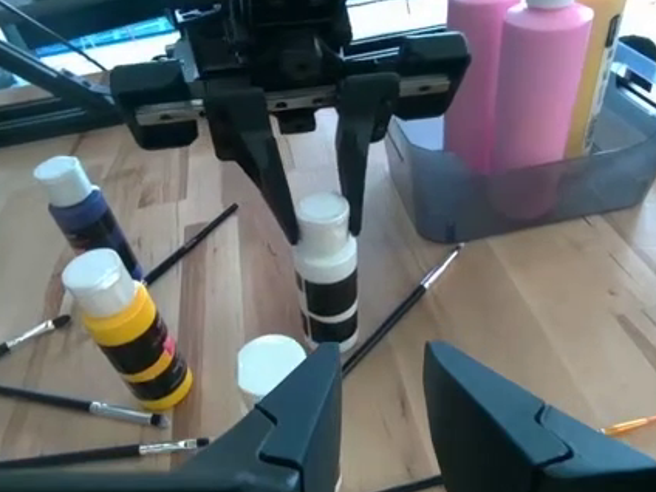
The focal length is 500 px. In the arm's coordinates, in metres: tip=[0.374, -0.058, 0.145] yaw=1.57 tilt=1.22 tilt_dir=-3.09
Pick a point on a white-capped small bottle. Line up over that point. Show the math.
White-capped small bottle: pixel (324, 252)
Spot straight below the gripper: below the picture
Offset right in the picture ≈ -0.030 m
Offset up in the picture ≈ 0.123 m
Picture right, in the arm's axes = (cos(yaw), sin(yaw)) = (cos(1.57), sin(1.57)) = (0.001, 1.000)
Picture up, in the arm's axes = (-sin(yaw), cos(yaw)) = (-1.000, 0.001)
Move = offset right · picture right + offset up · picture up = -0.030 · (0.001, 1.000) + 0.123 · (-1.000, 0.001) = (-0.123, -0.030) m
Goal = tip + move = (0.374, -0.058) + (-0.123, -0.030) = (0.251, -0.088) m
Distance to move = √((-0.123)² + (-0.030)²) = 0.127 m
Lined up already (within 0.02 m)? 0.127 ≥ 0.02, so no
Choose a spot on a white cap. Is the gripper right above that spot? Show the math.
White cap: pixel (96, 280)
Spot straight below the gripper: below the picture
Offset right in the picture ≈ -0.130 m
Offset up in the picture ≈ 0.099 m
Picture right, in the arm's axes = (cos(yaw), sin(yaw)) = (cos(1.57), sin(1.57)) = (0.001, 1.000)
Picture up, in the arm's axes = (-sin(yaw), cos(yaw)) = (-1.000, 0.001)
Move = offset right · picture right + offset up · picture up = -0.130 · (0.001, 1.000) + 0.099 · (-1.000, 0.001) = (-0.099, -0.130) m
Goal = tip + move = (0.374, -0.058) + (-0.099, -0.130) = (0.275, -0.188) m
Distance to move = √((-0.099)² + (-0.130)²) = 0.163 m
Lined up (within 0.02 m)? 0.163 ≥ 0.02, so no
